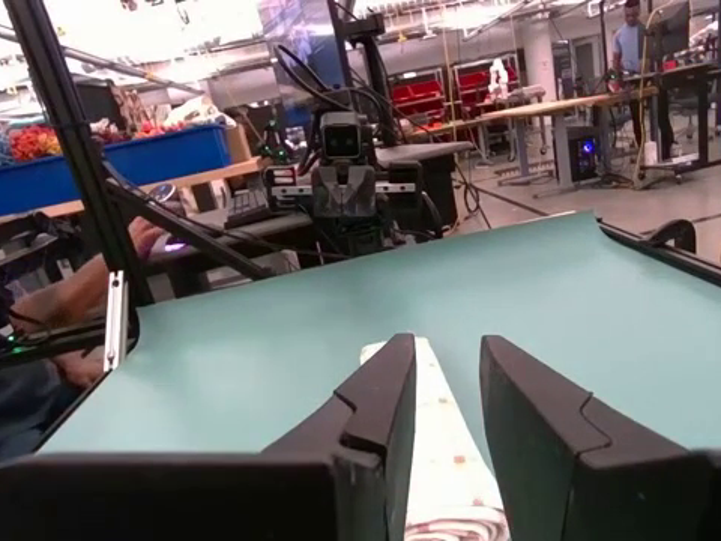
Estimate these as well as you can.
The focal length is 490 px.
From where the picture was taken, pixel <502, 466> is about 9 centimetres away.
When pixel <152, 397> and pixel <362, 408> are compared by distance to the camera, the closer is pixel <362, 408>.
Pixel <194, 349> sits 63 centimetres from the camera.
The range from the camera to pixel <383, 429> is 6 centimetres.
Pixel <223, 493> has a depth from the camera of 3 centimetres.
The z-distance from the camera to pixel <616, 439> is 6 centimetres.
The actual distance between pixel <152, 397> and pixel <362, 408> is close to 52 centimetres.
